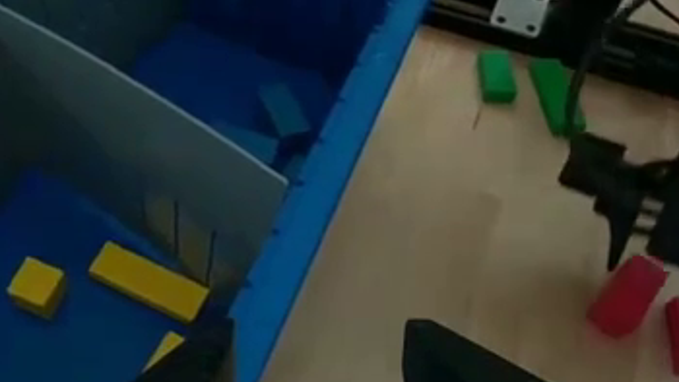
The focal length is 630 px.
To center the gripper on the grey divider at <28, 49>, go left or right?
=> left
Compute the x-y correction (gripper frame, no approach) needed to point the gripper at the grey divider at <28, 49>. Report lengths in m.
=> left by 0.154 / up by 0.034
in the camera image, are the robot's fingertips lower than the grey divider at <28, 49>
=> yes
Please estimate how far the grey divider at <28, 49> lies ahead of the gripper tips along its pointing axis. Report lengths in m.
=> 0.296
